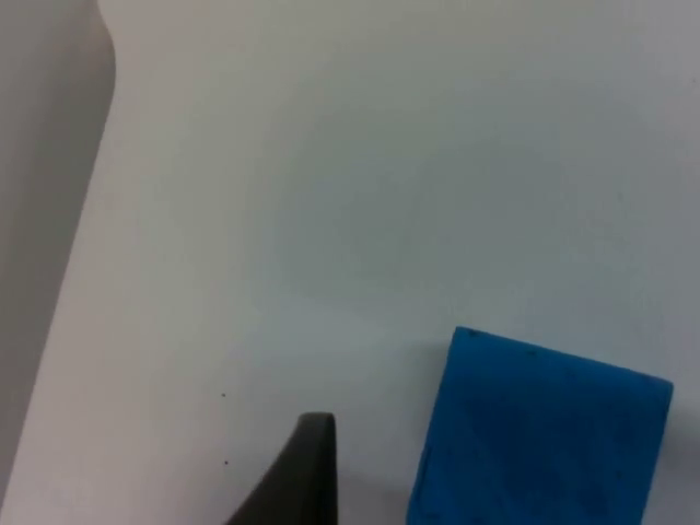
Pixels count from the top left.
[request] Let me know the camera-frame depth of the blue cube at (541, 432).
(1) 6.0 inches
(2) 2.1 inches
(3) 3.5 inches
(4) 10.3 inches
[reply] 1
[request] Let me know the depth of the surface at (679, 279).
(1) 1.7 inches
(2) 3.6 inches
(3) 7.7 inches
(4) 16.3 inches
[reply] 3
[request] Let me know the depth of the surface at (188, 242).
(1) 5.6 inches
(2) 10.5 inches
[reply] 2
